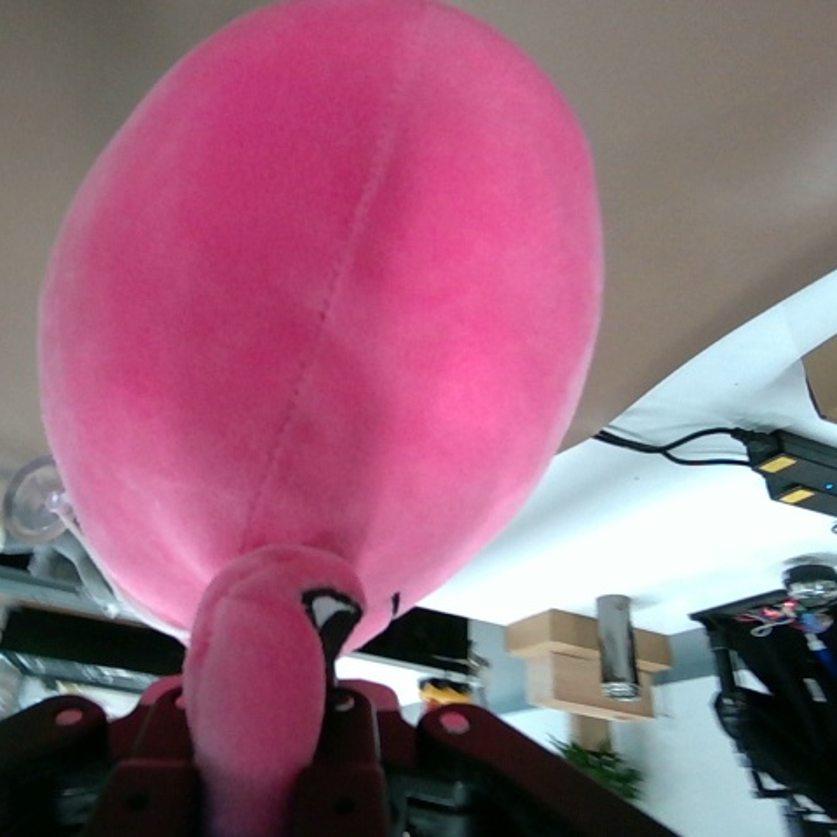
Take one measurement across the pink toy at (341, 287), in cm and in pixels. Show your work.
Physical size ≈ 15.2 cm
Edge pixels: (122, 588), (516, 49)
Size in the image = √((516 − 122)² + (588 − 49)²) = 668 px
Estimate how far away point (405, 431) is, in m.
0.137
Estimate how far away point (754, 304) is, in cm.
54.5
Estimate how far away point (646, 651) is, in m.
1.291
